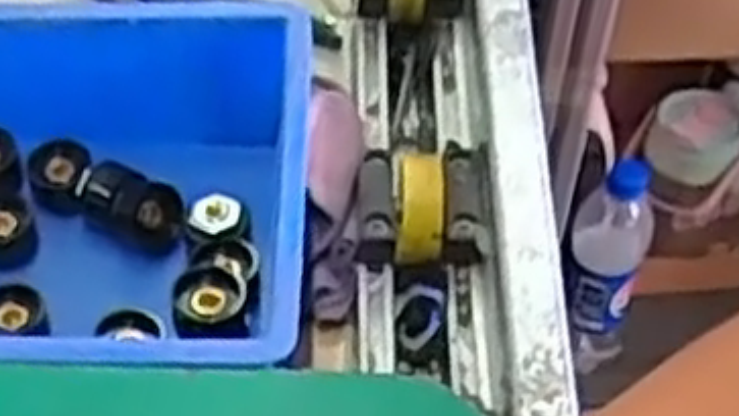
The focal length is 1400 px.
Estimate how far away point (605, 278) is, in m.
1.178
